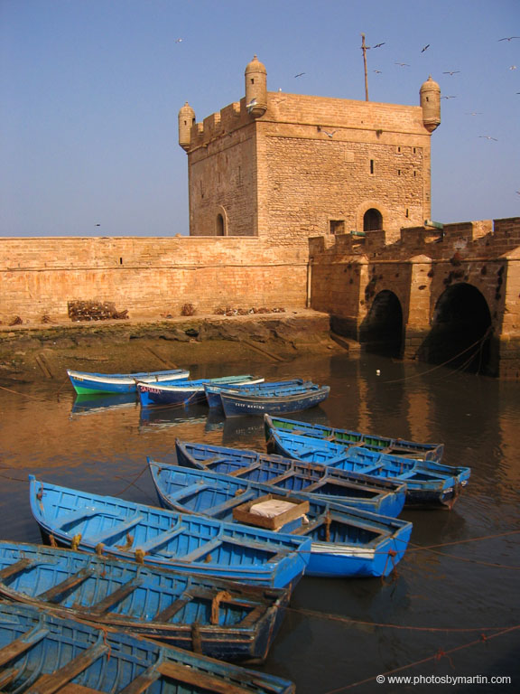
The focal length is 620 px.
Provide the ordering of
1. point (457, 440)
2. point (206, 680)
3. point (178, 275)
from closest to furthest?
point (206, 680) < point (457, 440) < point (178, 275)

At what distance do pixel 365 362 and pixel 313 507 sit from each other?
14975 millimetres

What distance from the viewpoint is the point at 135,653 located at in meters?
5.71

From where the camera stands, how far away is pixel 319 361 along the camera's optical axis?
78.8 ft

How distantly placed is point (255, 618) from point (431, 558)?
3618 millimetres

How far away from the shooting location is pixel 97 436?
14992 mm

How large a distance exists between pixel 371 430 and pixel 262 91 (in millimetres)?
17887

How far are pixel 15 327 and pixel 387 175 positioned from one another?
62.2ft

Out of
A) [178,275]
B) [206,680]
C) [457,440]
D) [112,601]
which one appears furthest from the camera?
[178,275]

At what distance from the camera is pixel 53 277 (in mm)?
24359

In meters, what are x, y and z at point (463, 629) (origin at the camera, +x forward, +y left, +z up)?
(7.17, -2.36, -3.27)

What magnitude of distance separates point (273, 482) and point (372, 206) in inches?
903

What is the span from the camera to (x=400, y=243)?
23562 millimetres

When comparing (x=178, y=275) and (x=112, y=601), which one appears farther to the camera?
(x=178, y=275)

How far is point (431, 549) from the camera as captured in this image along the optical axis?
9.03m

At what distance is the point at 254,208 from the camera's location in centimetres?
2812

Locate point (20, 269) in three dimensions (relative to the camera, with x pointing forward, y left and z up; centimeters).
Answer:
(2377, 922, 297)

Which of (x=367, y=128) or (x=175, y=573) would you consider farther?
(x=367, y=128)

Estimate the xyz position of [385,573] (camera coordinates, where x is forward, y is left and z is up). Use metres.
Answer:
(8.05, -1.64, -2.94)

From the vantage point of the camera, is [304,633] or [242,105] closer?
[304,633]

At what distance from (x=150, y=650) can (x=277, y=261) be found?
2382cm

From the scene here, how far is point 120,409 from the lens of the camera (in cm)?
1775

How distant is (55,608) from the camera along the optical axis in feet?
21.1
